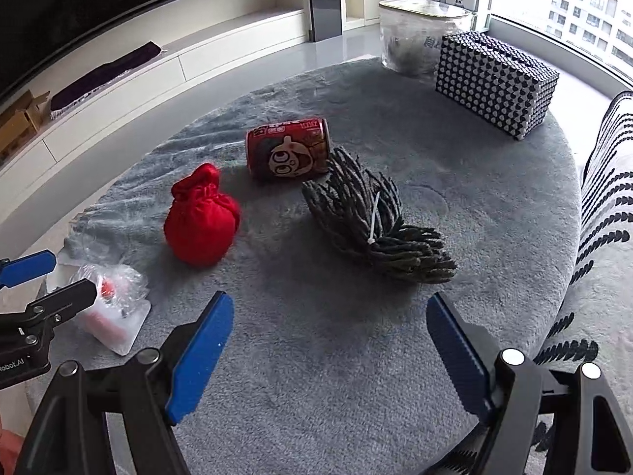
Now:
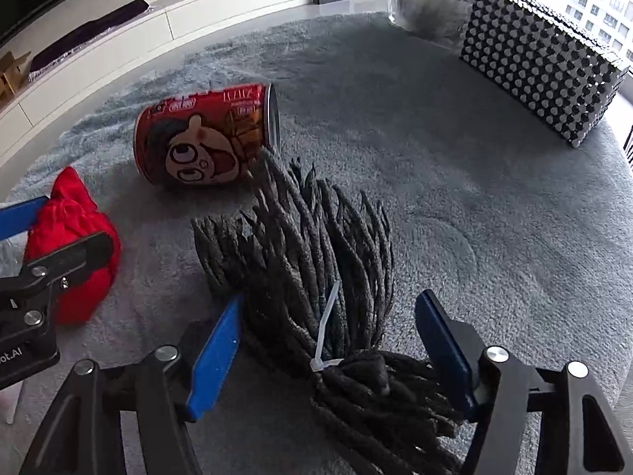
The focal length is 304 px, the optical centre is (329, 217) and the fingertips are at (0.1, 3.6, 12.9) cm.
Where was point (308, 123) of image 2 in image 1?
[341, 141]
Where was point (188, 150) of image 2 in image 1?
[283, 155]
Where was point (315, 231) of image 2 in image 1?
[364, 180]
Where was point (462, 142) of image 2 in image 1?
[437, 145]
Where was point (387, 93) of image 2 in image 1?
[388, 119]
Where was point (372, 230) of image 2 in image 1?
[387, 185]
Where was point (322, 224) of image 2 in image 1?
[367, 179]
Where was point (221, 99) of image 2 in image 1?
[299, 126]
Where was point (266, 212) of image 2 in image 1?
[341, 174]
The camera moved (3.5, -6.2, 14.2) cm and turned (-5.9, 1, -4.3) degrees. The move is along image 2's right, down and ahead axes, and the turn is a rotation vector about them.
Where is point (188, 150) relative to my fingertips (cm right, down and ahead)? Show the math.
In image 1: (283, 155)
Lens distortion: too large to triangulate
Estimated depth ≈ 15.8 cm
Right of the camera ≈ -8.1 cm
Down from the camera ≈ -3.8 cm
Offset = (right, down, depth) - fingertips = (-8.1, -3.8, 15.8) - (0.1, 3.6, 12.9) = (-8.2, -7.4, 2.9) cm
Between the fingers? no
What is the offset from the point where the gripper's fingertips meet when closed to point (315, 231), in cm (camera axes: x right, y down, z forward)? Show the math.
In image 1: (364, 180)
Lens distortion: small
Corrected for the turn = (364, 180) rotated by (5.9, -1, 4.3) degrees = (363, 150)
Shift in y = 150 - 231 = -81 px
Pixels from centre = 150 - 217 = -67 px
Depth = (focal length · move down - pixels from centre · move ahead) / shift = (304 · (-6.2) - (-67) · 14.2) / (-81) = (-1884.8 - (-951.4)) / (-81) = -933.4 / (-81) = 11.5 cm
Right of the camera = (x - centre x) · depth / focal length = (315 - 329) · 11.5 / 304 = -0.5 cm
Down from the camera = (y - centre y) · depth / focal length = (231 - 217) · 11.5 / 304 = 0.5 cm
Offset = (right, down, depth) - fingertips = (-0.5, 0.5, 11.5) - (0.1, 3.6, 12.9) = (-0.6, -3.1, -1.4) cm
Between the fingers? no
